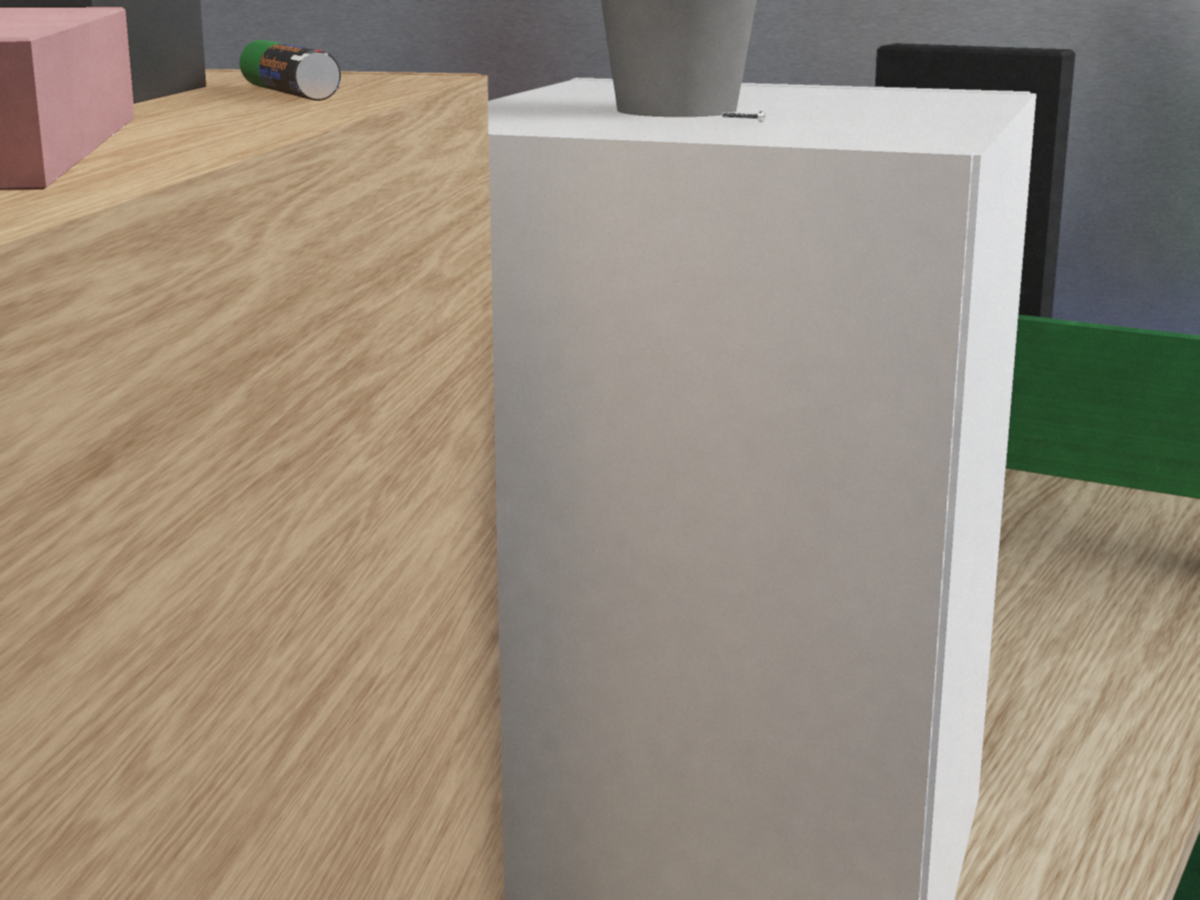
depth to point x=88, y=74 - 45.7 cm.
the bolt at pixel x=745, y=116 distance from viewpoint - 81.4 cm.
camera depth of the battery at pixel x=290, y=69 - 59.2 cm.
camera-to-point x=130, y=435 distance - 38.8 cm.
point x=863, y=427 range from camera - 74.4 cm.
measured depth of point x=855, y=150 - 70.9 cm.
